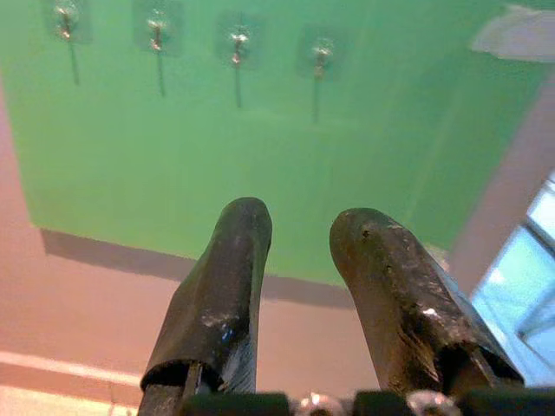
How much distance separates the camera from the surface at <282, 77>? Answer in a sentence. I'd say 380mm.
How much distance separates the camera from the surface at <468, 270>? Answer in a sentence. I'd say 494mm.
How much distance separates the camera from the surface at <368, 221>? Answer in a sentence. I'd say 81mm.
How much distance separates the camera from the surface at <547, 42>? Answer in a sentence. I'd say 343mm.
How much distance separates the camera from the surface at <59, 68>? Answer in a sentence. I'd say 396mm.
